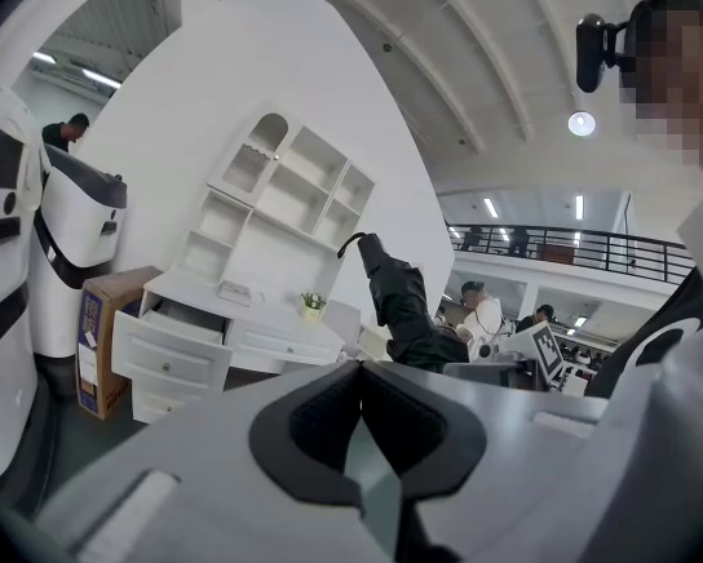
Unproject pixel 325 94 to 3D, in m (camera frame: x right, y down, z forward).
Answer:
(-0.259, -1.651, 1.296)

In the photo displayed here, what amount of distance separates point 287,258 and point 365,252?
1366 mm

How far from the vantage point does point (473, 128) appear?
158.26 inches

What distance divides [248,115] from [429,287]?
275.8cm

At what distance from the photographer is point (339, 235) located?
64.62 inches

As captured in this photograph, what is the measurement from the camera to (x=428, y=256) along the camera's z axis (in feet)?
8.10

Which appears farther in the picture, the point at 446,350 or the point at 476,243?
the point at 476,243

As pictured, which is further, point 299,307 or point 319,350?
point 299,307

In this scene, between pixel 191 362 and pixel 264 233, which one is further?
pixel 264 233

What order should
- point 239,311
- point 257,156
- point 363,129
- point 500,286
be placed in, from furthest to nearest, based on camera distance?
1. point 500,286
2. point 363,129
3. point 257,156
4. point 239,311

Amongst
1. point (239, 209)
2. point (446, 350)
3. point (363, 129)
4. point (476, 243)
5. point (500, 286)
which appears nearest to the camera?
point (446, 350)

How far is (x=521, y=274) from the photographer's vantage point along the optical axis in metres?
3.62

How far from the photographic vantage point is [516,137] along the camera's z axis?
349.6 cm

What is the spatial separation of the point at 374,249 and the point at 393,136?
224.8 cm

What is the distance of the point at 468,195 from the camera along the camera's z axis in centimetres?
496.5

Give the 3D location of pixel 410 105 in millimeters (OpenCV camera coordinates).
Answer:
(1548, -4768, 3949)

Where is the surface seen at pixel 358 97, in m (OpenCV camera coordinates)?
(0.048, -1.819, 1.461)

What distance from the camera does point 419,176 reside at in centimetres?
211.2

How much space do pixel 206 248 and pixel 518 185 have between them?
6.38m

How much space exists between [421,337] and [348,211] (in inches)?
55.77

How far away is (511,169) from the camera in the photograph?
12.730 ft

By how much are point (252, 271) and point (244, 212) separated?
0.43 m

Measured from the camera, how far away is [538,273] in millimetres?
3321
